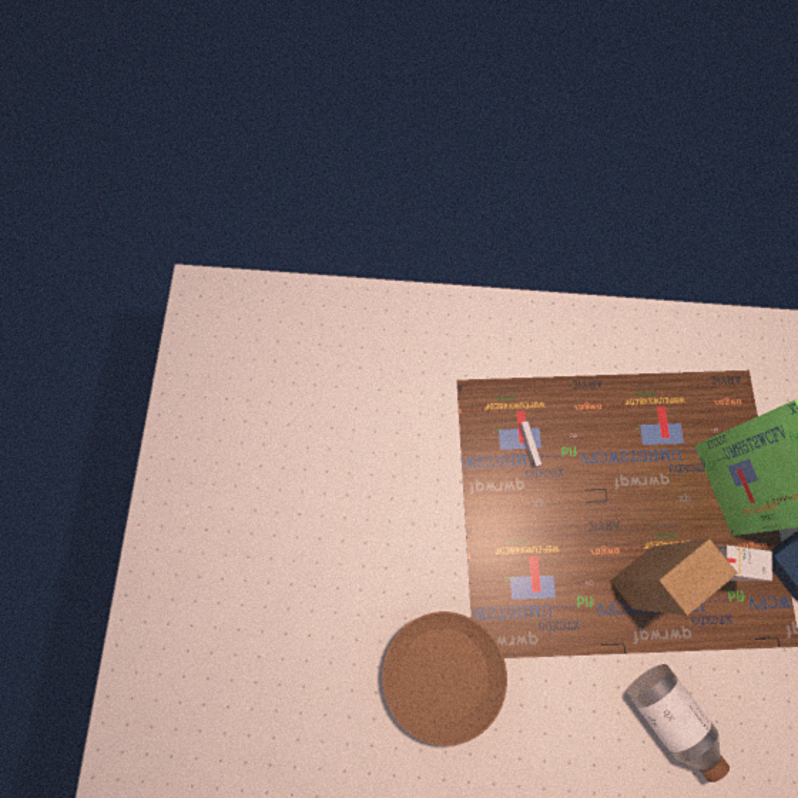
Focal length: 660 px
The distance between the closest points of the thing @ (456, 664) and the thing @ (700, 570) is 16.2 cm.
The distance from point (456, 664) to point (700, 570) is 30.1 cm.
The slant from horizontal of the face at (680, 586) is 0°.
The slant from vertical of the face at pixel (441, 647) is 90°.
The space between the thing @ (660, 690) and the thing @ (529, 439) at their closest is 26.9 cm.
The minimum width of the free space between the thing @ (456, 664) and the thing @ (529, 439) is 20.3 cm.
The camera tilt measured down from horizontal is 75°.
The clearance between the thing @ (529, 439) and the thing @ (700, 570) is 16.1 cm.
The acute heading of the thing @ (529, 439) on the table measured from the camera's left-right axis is 75°.
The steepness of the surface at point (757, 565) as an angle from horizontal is 0°.
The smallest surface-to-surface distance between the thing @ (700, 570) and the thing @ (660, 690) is 6.5 cm.
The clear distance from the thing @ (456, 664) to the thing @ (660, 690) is 13.9 cm.
